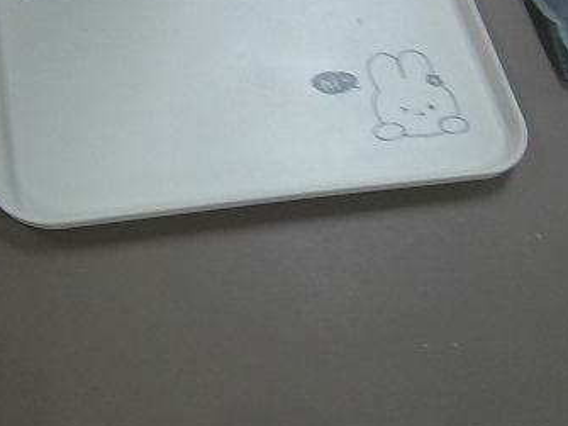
Say how far the surface at x=365, y=352 is from the surface at x=222, y=414. [centimetres] Reply in plain English.

Roughly 8 centimetres in a straight line.

Depth estimate for the surface at x=319, y=180, please. [centimetres] Reply in plain English.

Approximately 44 centimetres.

From this vantage point, how far off is the surface at x=222, y=414, in centimetres? Reply in plain English.

Its depth is about 37 centimetres.

Give me the range from the camera to the surface at x=365, y=352. [centimetres] Reply in plain English.

40 centimetres from the camera.

Check whether the distance from the camera to the surface at x=133, y=173 is below 20 centimetres. (Y/N)

N

